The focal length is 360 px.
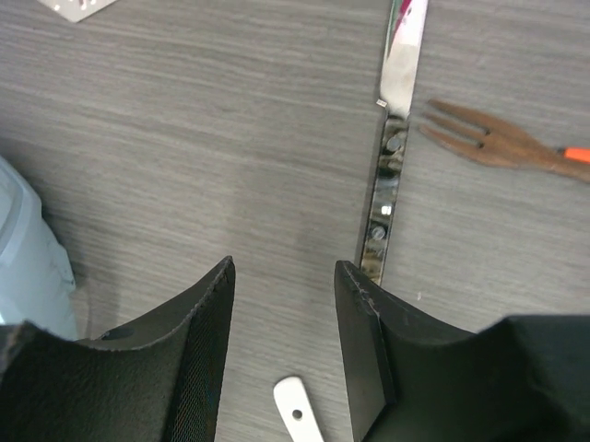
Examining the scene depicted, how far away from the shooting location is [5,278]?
0.169 m

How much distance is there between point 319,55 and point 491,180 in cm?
11.1

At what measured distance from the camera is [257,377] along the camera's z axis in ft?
0.682

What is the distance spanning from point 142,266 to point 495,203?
0.653ft

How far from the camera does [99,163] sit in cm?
21.5

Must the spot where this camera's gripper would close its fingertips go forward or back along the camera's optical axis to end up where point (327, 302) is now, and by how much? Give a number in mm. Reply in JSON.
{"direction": "forward", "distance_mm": 50}

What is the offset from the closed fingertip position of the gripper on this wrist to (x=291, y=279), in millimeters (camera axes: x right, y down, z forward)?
(1, 13, 52)

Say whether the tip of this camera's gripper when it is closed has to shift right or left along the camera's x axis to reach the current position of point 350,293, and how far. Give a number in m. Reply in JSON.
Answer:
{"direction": "right", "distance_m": 0.020}

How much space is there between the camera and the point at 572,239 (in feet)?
0.588

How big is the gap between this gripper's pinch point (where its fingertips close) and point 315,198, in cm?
5.9

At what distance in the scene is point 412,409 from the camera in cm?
6.4

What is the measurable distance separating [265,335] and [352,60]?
0.519 ft

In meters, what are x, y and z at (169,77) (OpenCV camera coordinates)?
(-0.072, -0.083, 0.206)

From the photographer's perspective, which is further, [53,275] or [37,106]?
[37,106]

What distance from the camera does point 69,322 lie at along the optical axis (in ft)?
0.656

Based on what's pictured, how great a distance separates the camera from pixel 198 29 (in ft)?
0.661

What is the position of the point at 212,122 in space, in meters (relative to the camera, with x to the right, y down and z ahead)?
(-0.047, -0.057, 0.203)

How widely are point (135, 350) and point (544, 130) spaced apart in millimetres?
204

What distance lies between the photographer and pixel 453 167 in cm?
18.6

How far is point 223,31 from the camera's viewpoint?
0.655 feet

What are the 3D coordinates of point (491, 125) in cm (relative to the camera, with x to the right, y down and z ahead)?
(9.8, -4.9, 17.9)

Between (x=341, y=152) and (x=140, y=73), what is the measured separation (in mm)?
125

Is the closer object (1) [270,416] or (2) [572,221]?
(2) [572,221]

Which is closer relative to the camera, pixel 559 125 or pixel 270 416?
pixel 559 125

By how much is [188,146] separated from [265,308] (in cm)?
10.2
